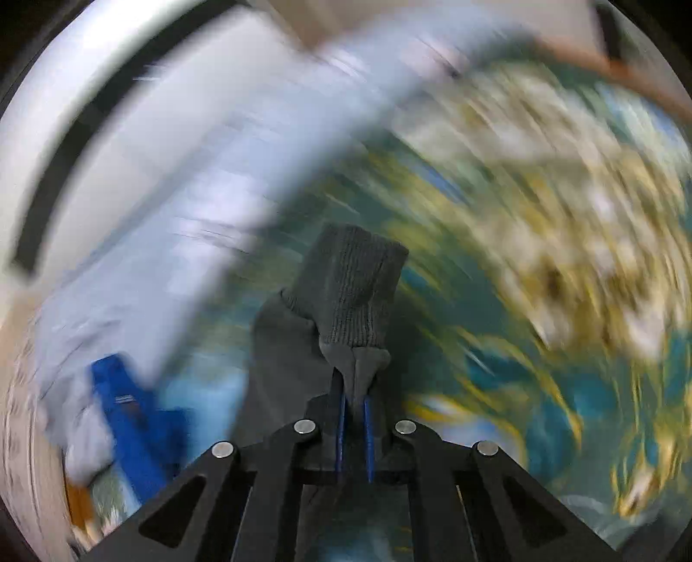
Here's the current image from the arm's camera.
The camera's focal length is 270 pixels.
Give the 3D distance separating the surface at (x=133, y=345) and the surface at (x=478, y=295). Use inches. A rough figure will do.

I'd say 21 in.

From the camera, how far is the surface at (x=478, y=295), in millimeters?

About 178 mm.

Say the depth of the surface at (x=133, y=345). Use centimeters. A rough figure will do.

Roughly 35 cm from the viewpoint.

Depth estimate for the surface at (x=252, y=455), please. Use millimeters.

Approximately 65 mm.

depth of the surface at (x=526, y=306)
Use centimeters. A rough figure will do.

Roughly 16 cm.

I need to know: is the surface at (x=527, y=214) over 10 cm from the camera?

Yes

